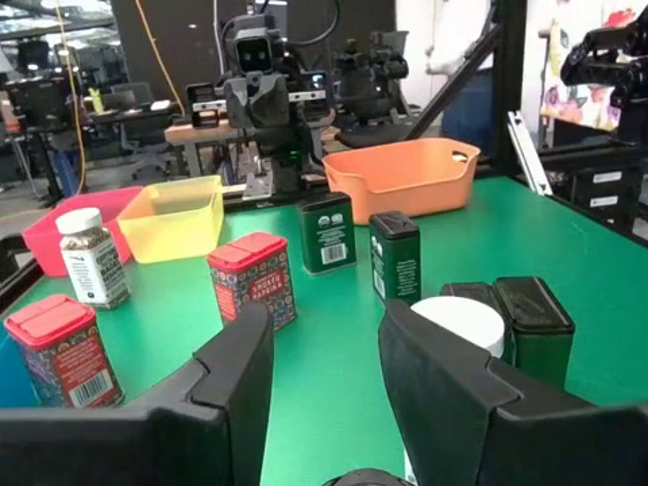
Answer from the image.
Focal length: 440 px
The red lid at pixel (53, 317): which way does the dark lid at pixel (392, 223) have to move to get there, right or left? left
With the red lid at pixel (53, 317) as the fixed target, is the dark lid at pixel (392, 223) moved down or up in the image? down
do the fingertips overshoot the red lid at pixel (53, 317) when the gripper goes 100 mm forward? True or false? false
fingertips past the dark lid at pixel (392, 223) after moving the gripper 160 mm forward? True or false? false
